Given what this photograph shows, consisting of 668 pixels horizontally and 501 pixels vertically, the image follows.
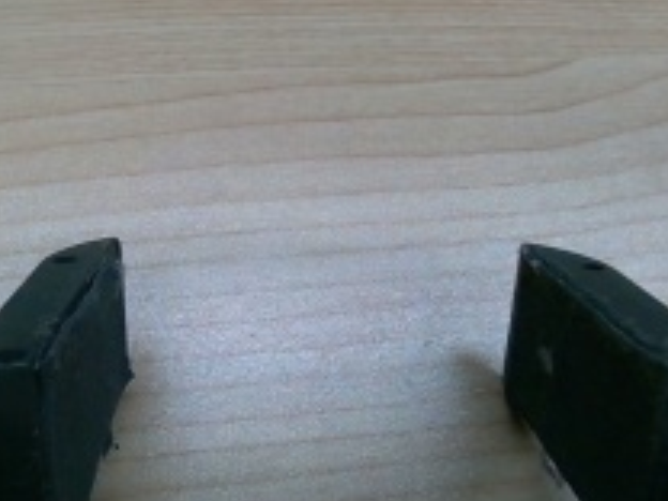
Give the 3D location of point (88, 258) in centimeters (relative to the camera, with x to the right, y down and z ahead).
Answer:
(-3.0, 0.1, 8.3)

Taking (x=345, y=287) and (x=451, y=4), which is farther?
(x=451, y=4)

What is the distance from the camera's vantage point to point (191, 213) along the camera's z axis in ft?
0.395

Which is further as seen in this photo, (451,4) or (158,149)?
(451,4)

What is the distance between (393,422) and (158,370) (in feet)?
0.120

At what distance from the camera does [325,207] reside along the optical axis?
0.124 meters

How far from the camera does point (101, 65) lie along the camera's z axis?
0.445 ft

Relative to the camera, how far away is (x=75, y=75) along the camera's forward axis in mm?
134

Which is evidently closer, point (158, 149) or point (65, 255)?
point (65, 255)

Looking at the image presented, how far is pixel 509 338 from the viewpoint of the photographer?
0.106 meters

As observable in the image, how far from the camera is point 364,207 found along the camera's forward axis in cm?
12.5

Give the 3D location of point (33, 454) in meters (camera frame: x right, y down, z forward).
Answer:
(-0.028, 0.019, 0.063)

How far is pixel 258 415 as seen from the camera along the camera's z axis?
0.104 m

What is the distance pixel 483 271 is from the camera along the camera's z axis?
0.121 meters

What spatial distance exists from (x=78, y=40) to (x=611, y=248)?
0.110 m

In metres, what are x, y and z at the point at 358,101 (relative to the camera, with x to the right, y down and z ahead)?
(0.004, -0.029, 0.137)

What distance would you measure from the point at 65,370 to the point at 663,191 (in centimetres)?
11.1

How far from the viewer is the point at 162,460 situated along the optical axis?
3.89 inches

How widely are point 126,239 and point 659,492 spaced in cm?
8.5

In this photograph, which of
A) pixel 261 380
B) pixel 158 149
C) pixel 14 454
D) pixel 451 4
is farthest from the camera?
pixel 451 4

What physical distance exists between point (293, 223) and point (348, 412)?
0.034 meters

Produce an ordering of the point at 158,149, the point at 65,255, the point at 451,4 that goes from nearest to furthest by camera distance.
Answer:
the point at 65,255 < the point at 158,149 < the point at 451,4

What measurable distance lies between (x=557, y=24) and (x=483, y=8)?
1.6 cm
